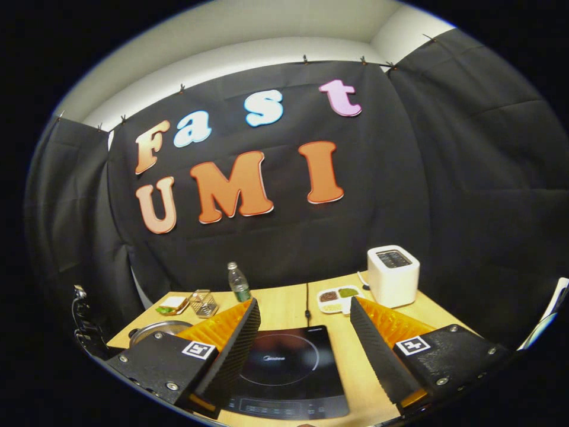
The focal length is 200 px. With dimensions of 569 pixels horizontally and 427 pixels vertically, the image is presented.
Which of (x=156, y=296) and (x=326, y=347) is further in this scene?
(x=156, y=296)

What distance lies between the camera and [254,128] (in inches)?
32.04

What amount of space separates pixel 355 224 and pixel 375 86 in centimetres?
91.1

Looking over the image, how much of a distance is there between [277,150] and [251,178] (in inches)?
7.08

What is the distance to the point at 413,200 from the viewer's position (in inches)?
29.95

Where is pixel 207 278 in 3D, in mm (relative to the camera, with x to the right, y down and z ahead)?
(-403, 371, 863)

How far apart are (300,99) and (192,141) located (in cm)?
59.2

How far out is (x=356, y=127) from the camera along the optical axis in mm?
778

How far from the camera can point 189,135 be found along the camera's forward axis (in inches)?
32.34

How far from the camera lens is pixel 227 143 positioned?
2.699 ft

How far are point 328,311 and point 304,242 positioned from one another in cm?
37.5

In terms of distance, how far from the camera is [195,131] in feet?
2.691

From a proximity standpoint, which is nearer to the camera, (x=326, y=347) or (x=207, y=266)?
(x=326, y=347)

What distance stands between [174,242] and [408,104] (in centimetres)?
155.4

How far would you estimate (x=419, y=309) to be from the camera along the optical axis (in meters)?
0.370

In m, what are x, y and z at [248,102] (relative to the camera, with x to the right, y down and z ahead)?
(-0.202, -0.646, 0.812)

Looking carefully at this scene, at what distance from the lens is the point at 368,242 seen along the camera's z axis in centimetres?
79.3

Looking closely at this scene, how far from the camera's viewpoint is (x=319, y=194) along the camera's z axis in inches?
31.68

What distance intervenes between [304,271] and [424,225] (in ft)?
2.141

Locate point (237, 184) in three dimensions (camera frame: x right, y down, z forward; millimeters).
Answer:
(-214, -150, 830)

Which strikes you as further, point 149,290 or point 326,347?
point 149,290
